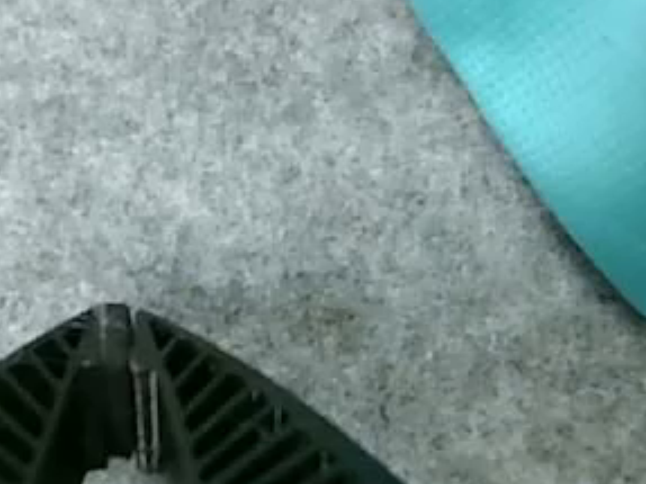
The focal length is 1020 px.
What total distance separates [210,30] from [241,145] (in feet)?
0.050

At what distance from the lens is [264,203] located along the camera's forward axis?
0.422 ft

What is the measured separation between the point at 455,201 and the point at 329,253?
1.7 cm

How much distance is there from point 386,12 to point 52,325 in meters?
0.057

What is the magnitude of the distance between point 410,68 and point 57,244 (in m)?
0.050

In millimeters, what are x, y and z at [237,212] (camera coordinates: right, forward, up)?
(-11, 128, 4)

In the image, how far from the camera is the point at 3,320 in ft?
0.417

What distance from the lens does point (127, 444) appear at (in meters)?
0.114

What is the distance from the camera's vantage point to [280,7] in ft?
0.421

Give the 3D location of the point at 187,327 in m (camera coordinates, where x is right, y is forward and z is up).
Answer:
(-0.017, 0.127, -0.011)

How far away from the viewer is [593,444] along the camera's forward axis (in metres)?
0.131

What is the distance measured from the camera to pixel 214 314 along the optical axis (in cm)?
12.8

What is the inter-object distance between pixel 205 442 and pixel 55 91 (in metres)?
0.052

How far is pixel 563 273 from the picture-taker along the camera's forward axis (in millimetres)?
131

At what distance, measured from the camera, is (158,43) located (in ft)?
0.418

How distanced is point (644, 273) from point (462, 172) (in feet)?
0.077

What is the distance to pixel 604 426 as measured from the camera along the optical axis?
13.1 cm

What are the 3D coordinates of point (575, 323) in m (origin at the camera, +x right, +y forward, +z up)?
(0.030, 0.131, -0.010)
